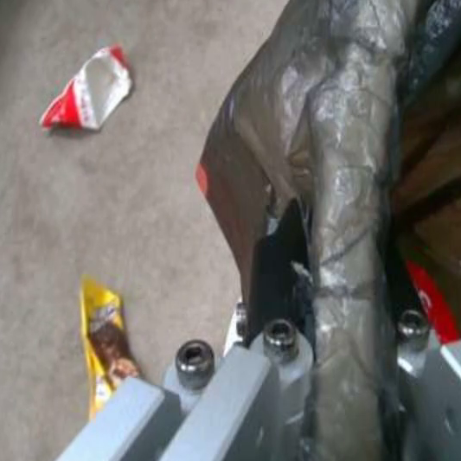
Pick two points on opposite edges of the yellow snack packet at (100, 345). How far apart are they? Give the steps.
Physical size ≈ 4.9 cm
Endpoints: (84, 347), (127, 343)
Size in pixels = √((127 - 84)² + (347 - 343)²) = 43 px
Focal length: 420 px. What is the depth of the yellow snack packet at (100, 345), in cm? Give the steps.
Distance = focal length × physical size / size in pixels = 420 × 4.9 / 43 = 47.9 cm
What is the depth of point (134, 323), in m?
0.539
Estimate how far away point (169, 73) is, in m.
0.755
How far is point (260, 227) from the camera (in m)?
0.164
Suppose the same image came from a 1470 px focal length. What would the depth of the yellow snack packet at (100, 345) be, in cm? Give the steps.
Distance = focal length × physical size / size in pixels = 1470 × 4.9 / 43 = 167.5 cm
